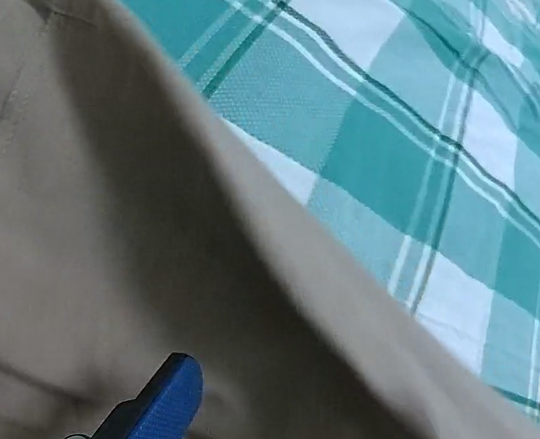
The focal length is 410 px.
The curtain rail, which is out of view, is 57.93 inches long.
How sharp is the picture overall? Rather soft and slightly blurry
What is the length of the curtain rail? 57.93 inches
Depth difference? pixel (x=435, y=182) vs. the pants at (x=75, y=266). About 12.7 centimeters.
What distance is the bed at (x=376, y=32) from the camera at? About 28.8 centimeters.
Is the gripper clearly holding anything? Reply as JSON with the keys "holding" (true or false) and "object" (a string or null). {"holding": false, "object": null}
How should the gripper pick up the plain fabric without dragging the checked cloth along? Pinch a raised fold and lift gently
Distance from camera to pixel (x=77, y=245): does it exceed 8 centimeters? Yes.
